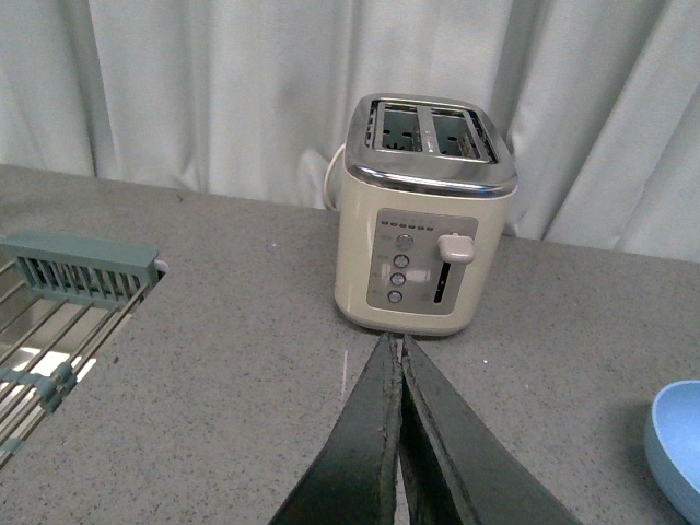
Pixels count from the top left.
checking depth order, the spot at 132,407 or the spot at 369,384 nearer the camera?
The spot at 369,384.

Not the pixel distance, the real one: how far is the spot at 424,108 from the spot at 132,407 (centimeters)?
41.9 cm.

What's the distance to the spot at 176,377 from the camera position (centimeters)?
39.6 cm.

is the spot at 368,287 further away than 20 cm from cam
Answer yes or no.
Yes.

Find the distance between the spot at 424,108 and the camera. (Unit: centimeters)
49.0 cm.

What depth would a depth sensor at the camera report for the spot at 377,115 (centimeters)?
45.9 cm.

Any idea how far the spot at 377,115 is from the spot at 217,490 (centimeters)?
37.6 cm.

